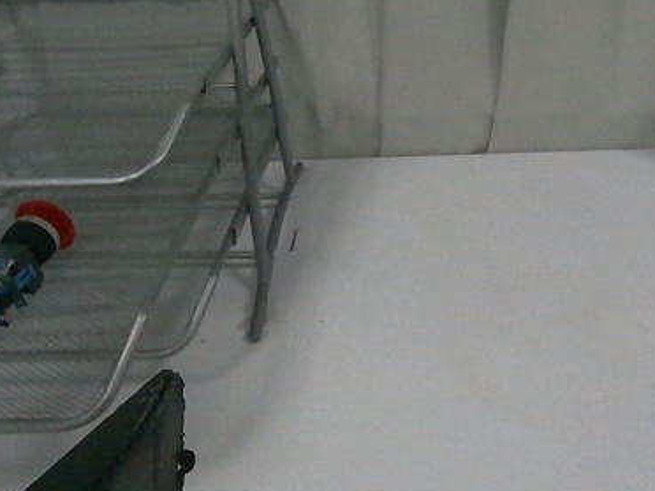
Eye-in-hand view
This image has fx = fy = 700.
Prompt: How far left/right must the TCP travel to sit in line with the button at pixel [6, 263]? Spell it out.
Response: Twenty-three centimetres left.

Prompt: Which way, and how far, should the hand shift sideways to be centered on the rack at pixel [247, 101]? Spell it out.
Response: Eleven centimetres left.

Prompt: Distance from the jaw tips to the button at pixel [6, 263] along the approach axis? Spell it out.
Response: Twenty-seven centimetres.

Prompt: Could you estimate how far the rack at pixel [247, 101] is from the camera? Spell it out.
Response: Fifty centimetres.

